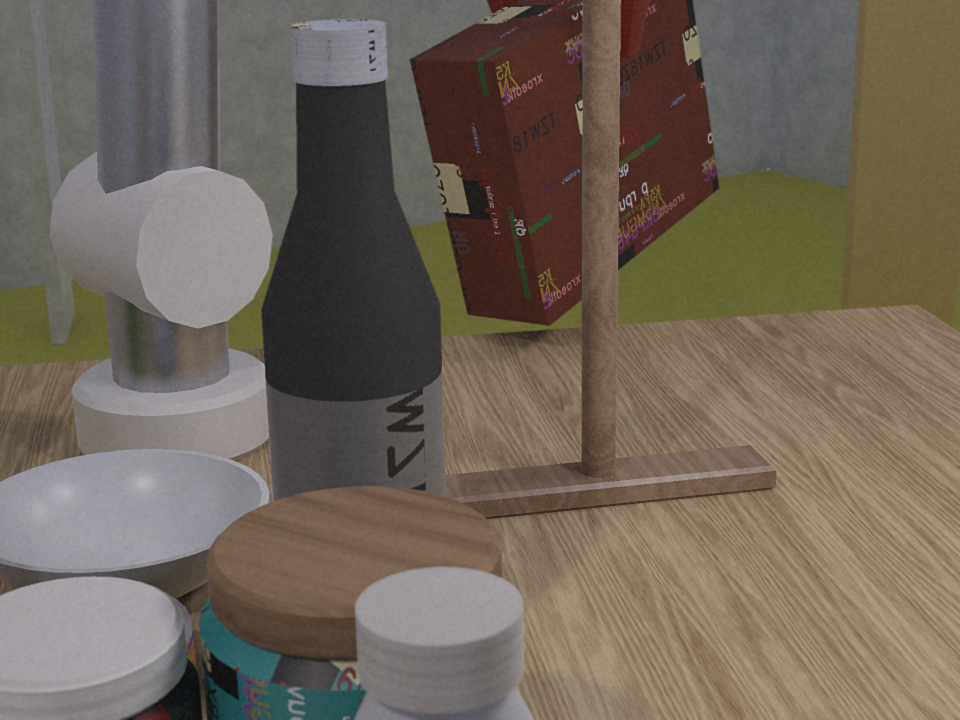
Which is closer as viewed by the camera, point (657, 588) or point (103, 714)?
point (103, 714)

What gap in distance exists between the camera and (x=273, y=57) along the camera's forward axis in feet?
13.729

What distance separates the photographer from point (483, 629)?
27.0 cm

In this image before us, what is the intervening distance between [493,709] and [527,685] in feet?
0.943

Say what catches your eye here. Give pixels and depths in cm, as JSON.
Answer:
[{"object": "box", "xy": [532, 148], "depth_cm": 86.0}, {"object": "bowl", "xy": [123, 516], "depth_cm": 67.7}]

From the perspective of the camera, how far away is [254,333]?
3588 millimetres

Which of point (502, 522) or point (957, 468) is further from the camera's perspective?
point (957, 468)

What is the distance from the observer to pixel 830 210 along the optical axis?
4639 millimetres

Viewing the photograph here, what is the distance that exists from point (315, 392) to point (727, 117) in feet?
15.419

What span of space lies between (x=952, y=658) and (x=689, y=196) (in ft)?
1.576

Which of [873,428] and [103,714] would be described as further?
[873,428]

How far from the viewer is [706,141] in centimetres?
100.8

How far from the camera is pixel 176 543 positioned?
666 millimetres

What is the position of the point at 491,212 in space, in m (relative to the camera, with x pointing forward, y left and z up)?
(0.878, -0.006, 0.083)

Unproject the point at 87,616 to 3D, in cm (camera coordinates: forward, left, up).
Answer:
(40.1, 10.1, -6.6)

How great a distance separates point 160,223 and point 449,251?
3.560m

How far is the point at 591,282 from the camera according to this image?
67.7cm

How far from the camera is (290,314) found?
1.651ft
